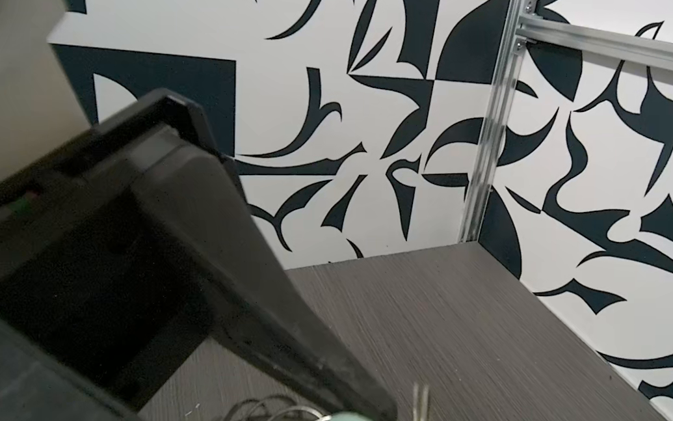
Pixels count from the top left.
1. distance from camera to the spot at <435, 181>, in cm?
Maybe 84.5 cm.
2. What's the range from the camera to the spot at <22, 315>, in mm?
Somewhere near 106 mm.
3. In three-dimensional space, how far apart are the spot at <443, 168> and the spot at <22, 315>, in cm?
It's about 79.0 cm.
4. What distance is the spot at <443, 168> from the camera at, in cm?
About 83.8 cm from the camera.
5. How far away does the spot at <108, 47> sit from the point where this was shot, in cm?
Depth: 60.1 cm.
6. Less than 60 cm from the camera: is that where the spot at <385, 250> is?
no
